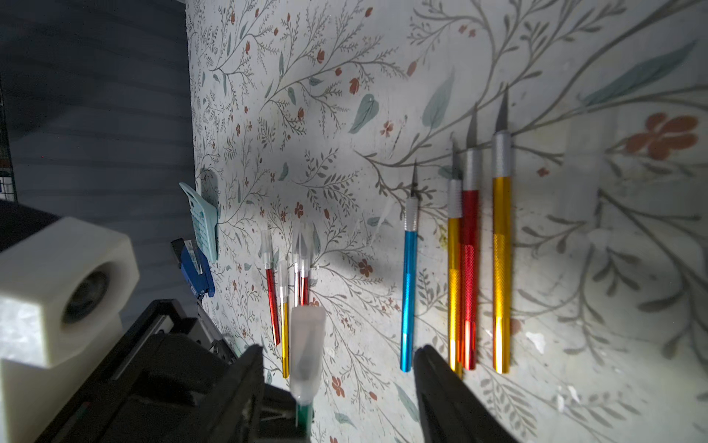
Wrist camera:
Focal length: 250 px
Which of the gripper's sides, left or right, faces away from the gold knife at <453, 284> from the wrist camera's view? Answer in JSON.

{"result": "left"}

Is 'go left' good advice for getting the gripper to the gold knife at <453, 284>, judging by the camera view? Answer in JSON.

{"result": "no"}

